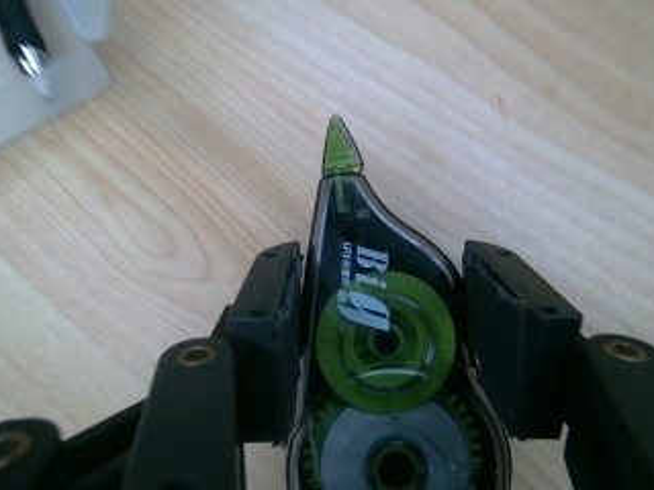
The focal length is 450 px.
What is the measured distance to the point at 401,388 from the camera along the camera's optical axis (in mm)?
85

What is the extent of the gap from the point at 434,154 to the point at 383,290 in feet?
0.233

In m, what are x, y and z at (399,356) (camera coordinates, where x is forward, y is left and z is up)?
(0.086, -0.014, -0.022)

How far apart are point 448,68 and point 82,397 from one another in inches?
6.11

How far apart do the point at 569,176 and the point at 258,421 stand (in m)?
0.122

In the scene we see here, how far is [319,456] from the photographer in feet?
0.282

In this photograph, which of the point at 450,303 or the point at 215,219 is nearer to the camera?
the point at 450,303

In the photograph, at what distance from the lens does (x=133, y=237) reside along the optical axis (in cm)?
14.2

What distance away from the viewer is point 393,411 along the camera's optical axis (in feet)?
0.278

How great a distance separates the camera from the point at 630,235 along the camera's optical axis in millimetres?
135

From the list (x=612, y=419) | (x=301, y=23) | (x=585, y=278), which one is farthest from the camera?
(x=301, y=23)

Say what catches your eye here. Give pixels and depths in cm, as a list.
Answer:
- green-and-black correction tape dispenser [362, 254]: 9.1 cm

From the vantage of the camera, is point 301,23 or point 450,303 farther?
point 301,23

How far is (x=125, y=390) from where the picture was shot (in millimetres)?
133

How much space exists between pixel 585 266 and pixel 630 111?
5.6 centimetres

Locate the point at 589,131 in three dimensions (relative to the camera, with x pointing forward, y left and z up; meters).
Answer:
(0.142, -0.087, 0.037)

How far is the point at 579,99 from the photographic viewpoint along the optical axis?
0.474 ft

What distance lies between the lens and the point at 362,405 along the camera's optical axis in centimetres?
8.6
